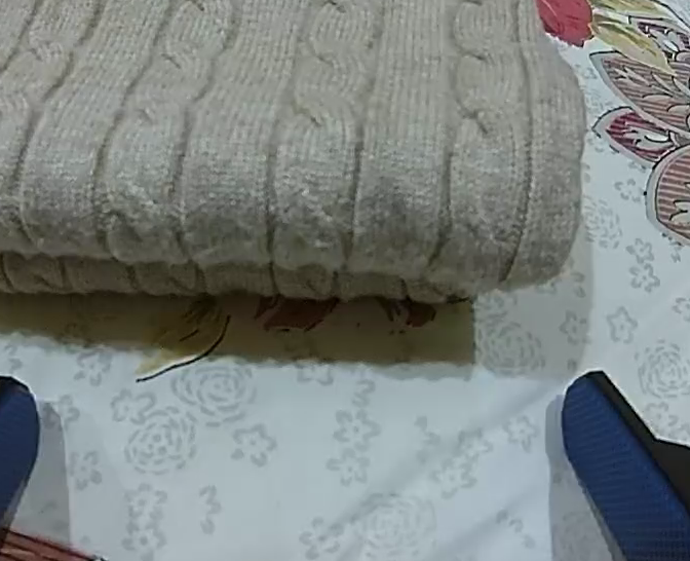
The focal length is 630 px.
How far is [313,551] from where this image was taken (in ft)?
0.323

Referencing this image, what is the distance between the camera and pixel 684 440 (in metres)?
0.112

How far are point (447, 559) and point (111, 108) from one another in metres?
0.093

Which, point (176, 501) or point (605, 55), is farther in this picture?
point (605, 55)

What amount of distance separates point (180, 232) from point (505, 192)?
48 mm

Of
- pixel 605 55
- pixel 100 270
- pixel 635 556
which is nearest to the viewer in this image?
pixel 635 556

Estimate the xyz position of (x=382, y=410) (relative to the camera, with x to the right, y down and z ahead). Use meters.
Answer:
(0.007, 0.024, 0.114)

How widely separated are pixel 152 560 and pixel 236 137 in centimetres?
7.1

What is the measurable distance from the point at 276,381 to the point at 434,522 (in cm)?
3.9

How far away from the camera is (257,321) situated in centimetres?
12.3

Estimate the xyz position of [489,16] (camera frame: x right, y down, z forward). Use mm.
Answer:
(28, -49, 109)

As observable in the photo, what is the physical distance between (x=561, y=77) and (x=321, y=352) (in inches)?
2.61

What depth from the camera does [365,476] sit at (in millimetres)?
107

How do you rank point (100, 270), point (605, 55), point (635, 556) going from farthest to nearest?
point (605, 55)
point (100, 270)
point (635, 556)

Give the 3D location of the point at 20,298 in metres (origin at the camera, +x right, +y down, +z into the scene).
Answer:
(-0.069, 0.005, 0.123)

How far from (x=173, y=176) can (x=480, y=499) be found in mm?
75

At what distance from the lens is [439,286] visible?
0.102 metres

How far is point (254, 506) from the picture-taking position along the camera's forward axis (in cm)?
10.3

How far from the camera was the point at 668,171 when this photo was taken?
0.497ft

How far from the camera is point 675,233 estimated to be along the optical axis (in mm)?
140

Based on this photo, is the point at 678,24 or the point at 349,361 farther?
the point at 678,24

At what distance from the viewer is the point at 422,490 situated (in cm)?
10.6

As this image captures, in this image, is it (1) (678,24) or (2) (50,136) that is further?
(1) (678,24)
